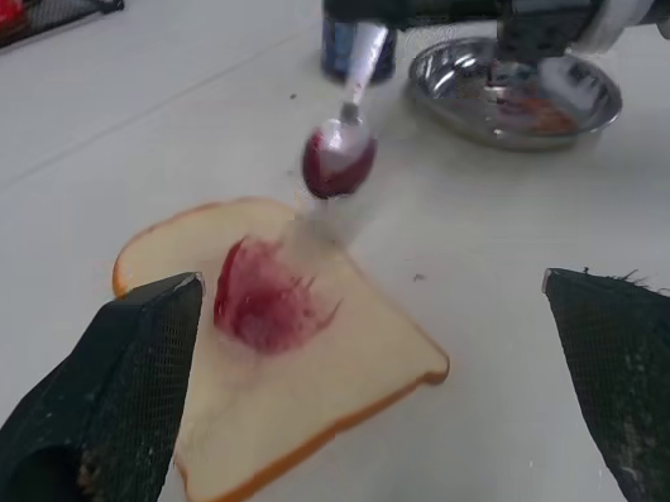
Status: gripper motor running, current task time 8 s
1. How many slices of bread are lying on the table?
Just one
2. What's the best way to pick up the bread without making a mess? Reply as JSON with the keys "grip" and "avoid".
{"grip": "hold it gently by the crust edges, or slide something flat underneath", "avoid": "squeezing it or touching the red spread"}
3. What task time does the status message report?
The status message reports a task time of 8 s.
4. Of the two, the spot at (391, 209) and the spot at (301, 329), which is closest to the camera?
the spot at (301, 329)
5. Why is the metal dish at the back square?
It isn't square; it's round.
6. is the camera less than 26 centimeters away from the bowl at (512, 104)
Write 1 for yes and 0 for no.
0
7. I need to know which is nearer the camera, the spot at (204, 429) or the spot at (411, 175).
the spot at (204, 429)
